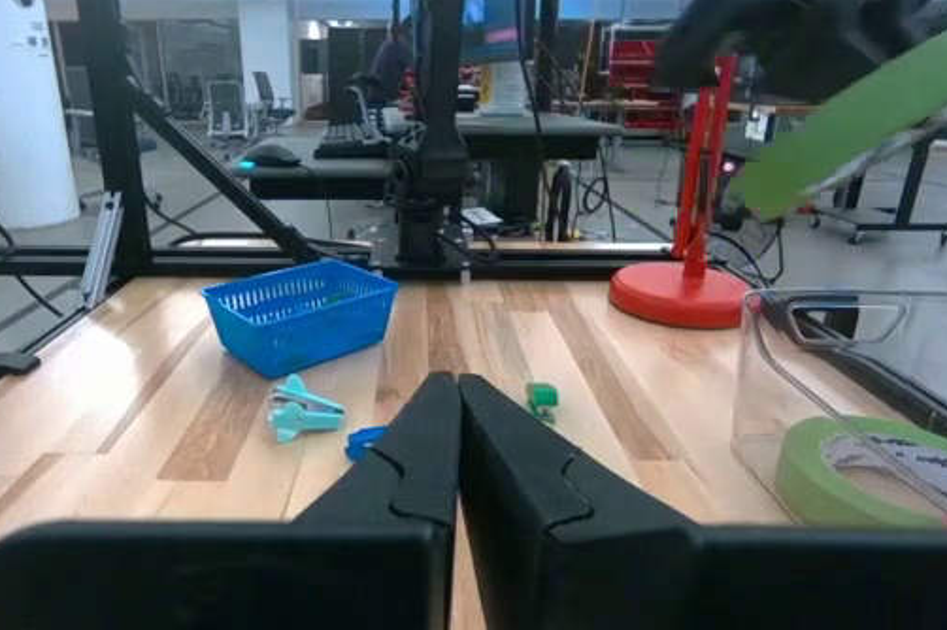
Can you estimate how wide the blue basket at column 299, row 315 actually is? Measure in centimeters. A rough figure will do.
16 centimeters
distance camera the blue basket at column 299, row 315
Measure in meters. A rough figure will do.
0.50 meters
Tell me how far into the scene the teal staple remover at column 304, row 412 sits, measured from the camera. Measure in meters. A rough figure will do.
0.43 meters
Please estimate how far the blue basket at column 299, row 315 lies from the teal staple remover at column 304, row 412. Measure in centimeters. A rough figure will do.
9 centimeters
